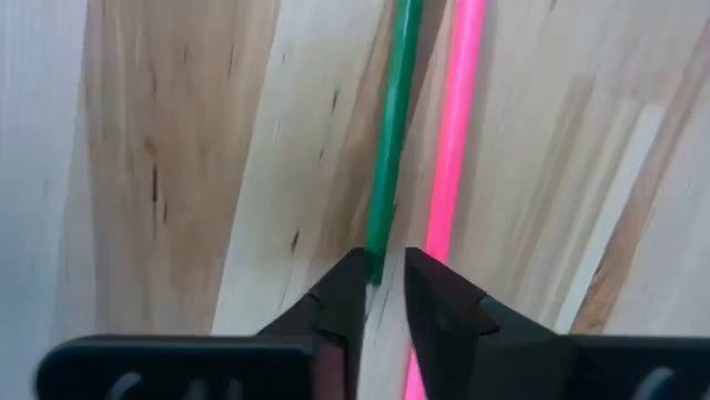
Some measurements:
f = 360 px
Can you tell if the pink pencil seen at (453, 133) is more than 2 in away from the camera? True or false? true
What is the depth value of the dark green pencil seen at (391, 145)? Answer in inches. around 4.1 in
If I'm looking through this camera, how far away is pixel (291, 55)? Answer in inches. around 3.9 in
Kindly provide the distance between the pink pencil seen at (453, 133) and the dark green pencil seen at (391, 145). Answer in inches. around 0.8 in
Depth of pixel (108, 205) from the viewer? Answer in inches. around 3.9 in
